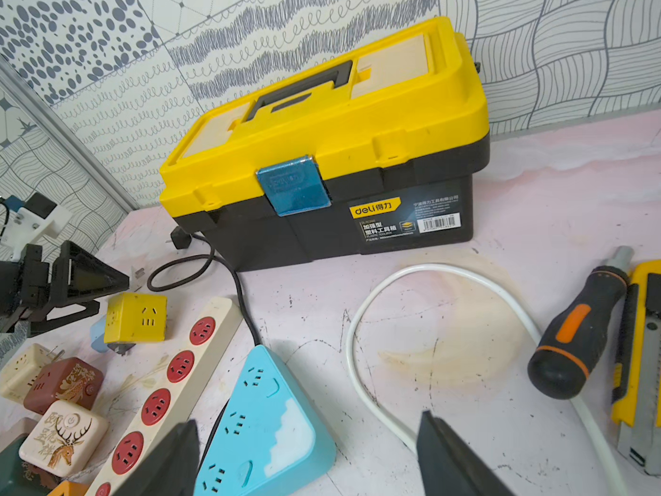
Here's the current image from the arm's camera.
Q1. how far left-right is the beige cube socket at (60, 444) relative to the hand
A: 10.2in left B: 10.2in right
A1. A

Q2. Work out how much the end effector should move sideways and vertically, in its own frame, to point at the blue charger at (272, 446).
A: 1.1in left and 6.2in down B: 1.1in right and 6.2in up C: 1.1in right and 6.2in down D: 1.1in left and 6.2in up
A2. A

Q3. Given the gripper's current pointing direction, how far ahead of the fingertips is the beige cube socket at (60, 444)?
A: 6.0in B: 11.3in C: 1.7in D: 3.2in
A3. A

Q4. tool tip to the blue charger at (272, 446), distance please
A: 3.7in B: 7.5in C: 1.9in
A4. B

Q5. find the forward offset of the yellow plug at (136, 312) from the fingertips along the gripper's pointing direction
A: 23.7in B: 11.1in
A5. B

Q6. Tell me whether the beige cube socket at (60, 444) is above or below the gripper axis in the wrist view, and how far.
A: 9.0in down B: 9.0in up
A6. A

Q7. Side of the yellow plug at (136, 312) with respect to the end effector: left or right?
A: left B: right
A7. A

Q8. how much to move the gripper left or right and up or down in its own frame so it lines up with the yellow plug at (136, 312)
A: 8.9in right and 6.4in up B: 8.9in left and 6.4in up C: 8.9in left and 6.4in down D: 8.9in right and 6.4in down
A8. C

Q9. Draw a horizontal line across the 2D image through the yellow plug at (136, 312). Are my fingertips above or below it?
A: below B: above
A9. A

